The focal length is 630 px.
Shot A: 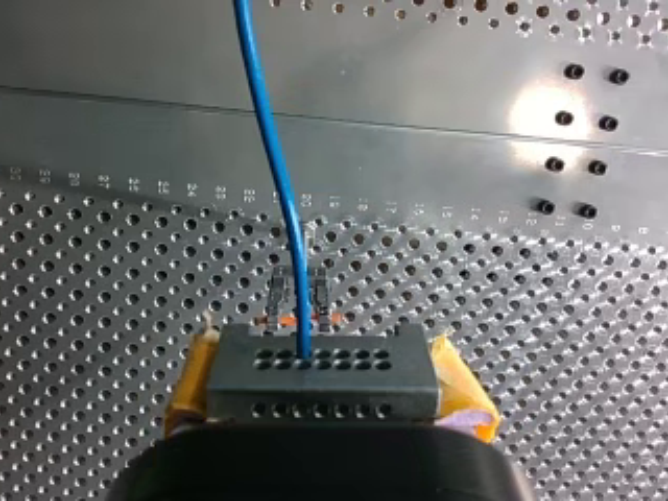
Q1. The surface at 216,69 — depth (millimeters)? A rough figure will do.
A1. 413

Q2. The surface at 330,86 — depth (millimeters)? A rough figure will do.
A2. 419

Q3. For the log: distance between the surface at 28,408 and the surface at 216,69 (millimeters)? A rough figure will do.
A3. 296

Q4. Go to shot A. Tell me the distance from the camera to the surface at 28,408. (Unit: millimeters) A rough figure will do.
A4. 478

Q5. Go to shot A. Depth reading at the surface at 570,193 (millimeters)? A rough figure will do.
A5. 447

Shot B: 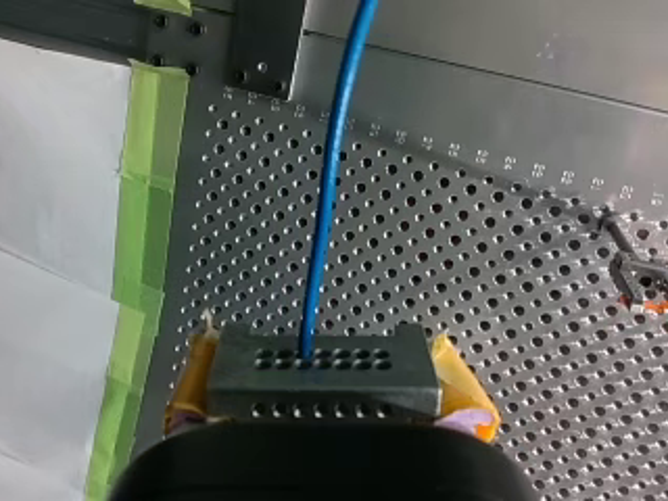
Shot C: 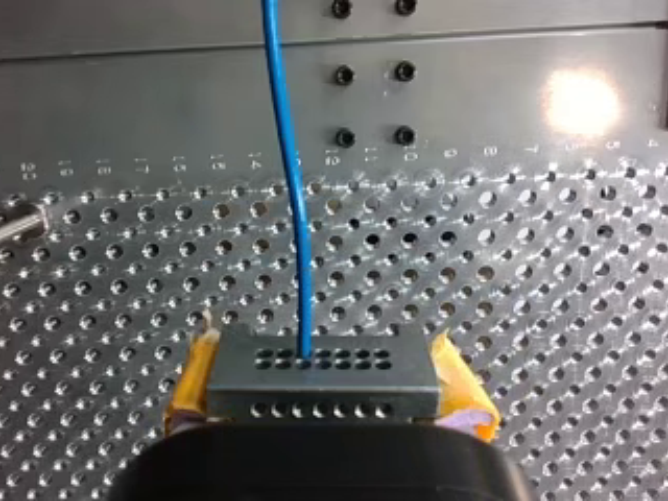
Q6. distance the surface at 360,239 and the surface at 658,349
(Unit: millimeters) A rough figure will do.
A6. 176

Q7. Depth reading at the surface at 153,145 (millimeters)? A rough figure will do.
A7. 325

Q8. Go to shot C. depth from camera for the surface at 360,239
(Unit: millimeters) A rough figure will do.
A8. 337

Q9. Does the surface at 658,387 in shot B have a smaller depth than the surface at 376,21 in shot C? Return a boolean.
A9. false

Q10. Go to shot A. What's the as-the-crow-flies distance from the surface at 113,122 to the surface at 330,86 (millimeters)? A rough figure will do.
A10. 147

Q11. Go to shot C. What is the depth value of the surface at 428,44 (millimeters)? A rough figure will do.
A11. 312

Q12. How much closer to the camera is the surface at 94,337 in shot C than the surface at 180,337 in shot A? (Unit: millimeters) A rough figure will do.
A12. 113

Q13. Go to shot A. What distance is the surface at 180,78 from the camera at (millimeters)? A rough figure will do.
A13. 414

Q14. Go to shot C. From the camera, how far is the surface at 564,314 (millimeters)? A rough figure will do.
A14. 347

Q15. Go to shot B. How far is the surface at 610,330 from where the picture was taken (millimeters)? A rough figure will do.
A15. 469

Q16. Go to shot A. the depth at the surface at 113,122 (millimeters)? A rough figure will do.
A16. 420

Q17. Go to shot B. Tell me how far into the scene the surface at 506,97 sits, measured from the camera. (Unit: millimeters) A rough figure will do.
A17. 443

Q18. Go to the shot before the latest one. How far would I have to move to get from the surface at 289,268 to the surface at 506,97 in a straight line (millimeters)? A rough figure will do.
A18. 212

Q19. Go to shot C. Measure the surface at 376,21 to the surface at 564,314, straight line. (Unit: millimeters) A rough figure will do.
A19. 183

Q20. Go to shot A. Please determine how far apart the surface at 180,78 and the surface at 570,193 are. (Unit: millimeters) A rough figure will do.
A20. 278

